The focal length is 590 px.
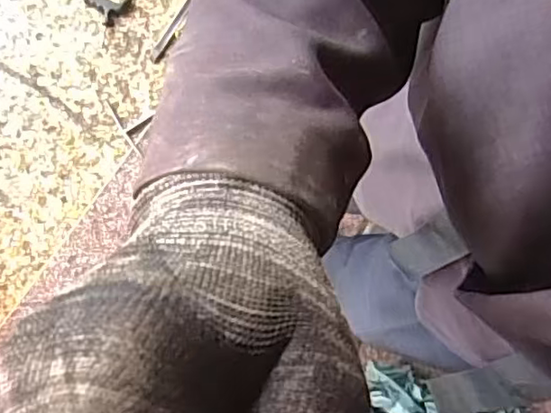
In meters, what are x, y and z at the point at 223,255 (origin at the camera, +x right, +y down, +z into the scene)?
(-0.013, 0.011, 0.138)

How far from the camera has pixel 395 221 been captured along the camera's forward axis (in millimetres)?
511

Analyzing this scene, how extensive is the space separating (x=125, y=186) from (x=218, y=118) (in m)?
1.18

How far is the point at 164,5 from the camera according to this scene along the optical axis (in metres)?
1.44

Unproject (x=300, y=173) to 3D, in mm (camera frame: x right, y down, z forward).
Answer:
(6, -10, 173)

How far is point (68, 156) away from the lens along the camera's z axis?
130.4cm

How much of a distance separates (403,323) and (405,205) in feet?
1.07

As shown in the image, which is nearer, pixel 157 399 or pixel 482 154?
pixel 157 399

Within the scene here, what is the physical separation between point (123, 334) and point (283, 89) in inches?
4.11

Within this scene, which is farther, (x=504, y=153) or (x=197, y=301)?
(x=504, y=153)

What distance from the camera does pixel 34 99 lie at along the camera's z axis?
1316mm

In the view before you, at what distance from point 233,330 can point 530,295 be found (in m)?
0.15

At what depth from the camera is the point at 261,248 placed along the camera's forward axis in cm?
14.7

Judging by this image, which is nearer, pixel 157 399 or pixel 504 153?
pixel 157 399

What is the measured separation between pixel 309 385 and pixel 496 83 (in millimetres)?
132

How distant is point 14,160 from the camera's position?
4.197 feet

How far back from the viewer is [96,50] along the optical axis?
4.513 feet

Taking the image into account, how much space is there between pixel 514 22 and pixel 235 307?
0.13 meters

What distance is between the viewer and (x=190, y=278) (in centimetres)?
12.9

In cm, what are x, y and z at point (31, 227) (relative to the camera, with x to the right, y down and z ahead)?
(-54.4, 4.8, 125.5)

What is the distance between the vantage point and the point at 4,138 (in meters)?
1.28
